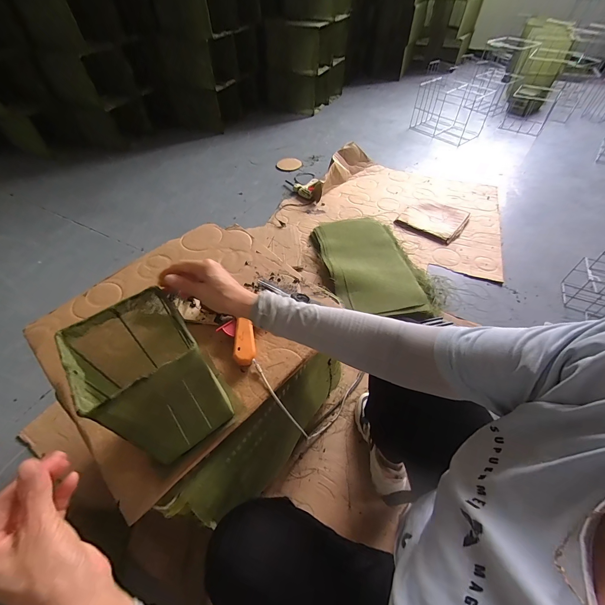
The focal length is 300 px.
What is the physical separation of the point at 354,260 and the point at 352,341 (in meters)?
0.892

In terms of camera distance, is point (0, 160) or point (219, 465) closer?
point (219, 465)

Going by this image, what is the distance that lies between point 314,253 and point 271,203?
0.526 meters

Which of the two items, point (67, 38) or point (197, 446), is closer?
point (197, 446)

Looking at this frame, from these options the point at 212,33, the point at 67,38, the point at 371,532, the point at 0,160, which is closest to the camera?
the point at 371,532

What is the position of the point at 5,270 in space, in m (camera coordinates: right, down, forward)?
(-1.332, -0.146, 1.326)

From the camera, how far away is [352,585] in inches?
14.07

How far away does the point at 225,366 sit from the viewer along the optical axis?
24.74 inches

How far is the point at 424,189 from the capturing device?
1663 mm

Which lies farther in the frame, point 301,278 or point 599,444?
point 301,278

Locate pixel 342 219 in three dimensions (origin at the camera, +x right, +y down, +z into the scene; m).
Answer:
(0.198, -0.407, 1.454)

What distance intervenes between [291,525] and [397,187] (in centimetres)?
170.0

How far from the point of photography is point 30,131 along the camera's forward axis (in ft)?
6.051

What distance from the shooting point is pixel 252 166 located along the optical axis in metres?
1.829

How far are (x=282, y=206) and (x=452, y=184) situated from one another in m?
0.977

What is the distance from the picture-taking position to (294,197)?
1636 mm

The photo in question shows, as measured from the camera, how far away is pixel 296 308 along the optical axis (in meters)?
0.413

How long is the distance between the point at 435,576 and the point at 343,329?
25.9cm

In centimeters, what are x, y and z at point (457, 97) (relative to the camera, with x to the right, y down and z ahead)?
(106.7, -141.9, 203.9)

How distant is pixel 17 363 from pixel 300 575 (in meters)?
1.195

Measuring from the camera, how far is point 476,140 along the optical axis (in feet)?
6.606

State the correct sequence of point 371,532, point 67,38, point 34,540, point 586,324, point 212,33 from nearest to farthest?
point 34,540 < point 586,324 < point 371,532 < point 67,38 < point 212,33

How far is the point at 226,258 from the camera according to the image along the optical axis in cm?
83.4
